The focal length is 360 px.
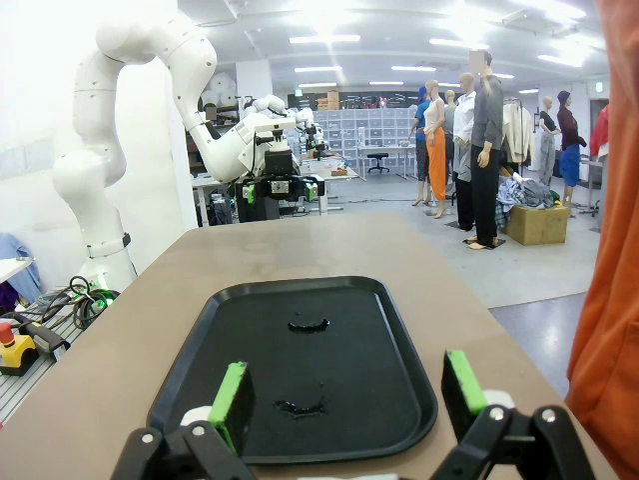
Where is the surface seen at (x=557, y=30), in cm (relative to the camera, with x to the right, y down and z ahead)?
(302.1, -272.7, 314.7)

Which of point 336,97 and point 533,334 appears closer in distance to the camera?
point 533,334

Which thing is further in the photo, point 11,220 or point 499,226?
point 499,226

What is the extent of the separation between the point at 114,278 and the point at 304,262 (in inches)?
19.44

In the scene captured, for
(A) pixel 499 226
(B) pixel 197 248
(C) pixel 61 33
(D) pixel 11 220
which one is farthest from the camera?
(A) pixel 499 226

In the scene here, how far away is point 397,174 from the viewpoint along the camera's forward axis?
5806 millimetres

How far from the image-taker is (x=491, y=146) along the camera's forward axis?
9.205 ft

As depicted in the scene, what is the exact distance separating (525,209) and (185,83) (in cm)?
334.9

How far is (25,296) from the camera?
5.956 ft

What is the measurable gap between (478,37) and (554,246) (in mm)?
3017

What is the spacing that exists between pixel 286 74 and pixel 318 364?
5.582 meters

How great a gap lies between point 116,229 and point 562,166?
183.97 inches

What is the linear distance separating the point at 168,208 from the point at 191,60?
1310 mm

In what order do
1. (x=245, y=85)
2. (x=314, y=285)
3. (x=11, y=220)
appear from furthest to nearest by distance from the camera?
(x=245, y=85)
(x=11, y=220)
(x=314, y=285)

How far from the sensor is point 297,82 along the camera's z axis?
17.074 feet

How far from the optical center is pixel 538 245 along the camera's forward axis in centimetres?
309.5

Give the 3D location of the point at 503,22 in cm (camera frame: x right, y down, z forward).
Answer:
(228.3, -273.9, 332.3)

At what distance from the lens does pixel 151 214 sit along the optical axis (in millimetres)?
1835

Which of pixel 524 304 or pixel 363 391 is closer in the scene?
pixel 363 391

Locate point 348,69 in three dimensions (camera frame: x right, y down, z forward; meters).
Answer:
(0.557, -2.825, 5.173)

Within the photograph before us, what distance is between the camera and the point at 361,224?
0.863 m

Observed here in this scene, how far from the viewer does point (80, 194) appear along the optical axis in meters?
0.689

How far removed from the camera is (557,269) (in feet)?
8.414
